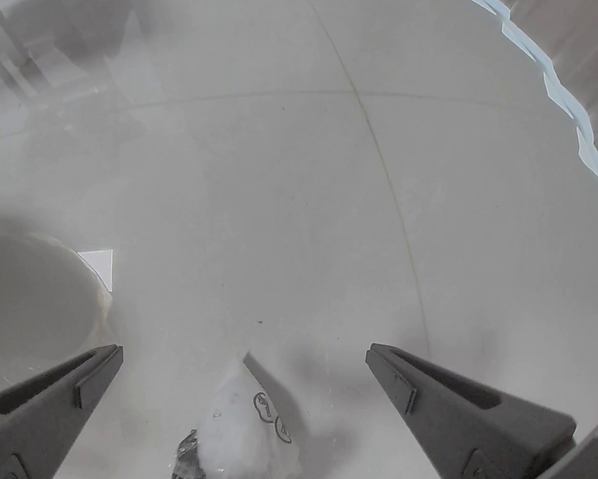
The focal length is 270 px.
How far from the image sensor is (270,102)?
0.30 m

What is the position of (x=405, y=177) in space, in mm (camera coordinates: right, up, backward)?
(127, 70, -306)

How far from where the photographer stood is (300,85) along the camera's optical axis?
0.31 m

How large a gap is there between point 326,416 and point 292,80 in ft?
1.24

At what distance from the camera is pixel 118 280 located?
0.691ft

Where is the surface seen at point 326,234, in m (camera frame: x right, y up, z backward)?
(0.027, 0.005, -0.266)

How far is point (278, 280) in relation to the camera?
24.4 cm

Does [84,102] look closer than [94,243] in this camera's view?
No

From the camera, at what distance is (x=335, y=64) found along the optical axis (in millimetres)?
339

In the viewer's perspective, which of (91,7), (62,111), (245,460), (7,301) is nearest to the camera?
(245,460)

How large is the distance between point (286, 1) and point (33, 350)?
0.63 meters

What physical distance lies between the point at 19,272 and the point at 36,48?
41.7cm

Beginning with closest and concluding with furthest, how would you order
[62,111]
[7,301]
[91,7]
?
[7,301], [62,111], [91,7]

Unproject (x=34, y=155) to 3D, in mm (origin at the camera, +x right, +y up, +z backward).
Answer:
(-318, 100, -214)

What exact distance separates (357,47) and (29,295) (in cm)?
54.7

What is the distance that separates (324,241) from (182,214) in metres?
0.14

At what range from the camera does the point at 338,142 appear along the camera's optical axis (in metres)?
0.30

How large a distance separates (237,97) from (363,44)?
0.796 feet

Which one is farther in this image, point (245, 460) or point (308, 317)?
point (308, 317)

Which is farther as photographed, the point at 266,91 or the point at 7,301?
the point at 266,91

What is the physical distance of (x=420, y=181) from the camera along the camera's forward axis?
1.017 feet

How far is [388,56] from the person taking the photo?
370mm

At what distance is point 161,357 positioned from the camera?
204 millimetres
